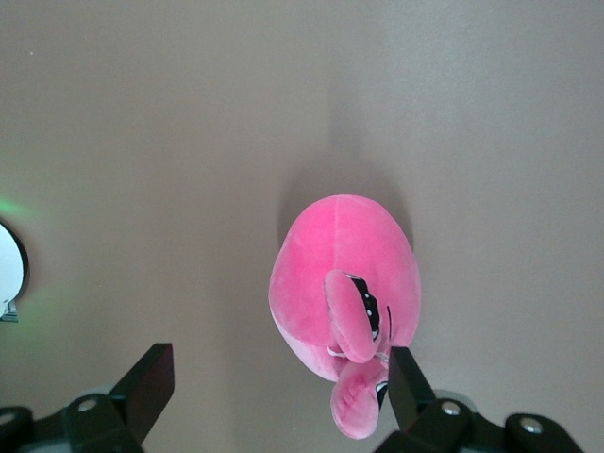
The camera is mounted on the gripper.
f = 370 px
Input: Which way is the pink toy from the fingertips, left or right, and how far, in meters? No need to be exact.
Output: 0.04 m to the right
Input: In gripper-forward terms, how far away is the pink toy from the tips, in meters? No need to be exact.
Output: 0.08 m
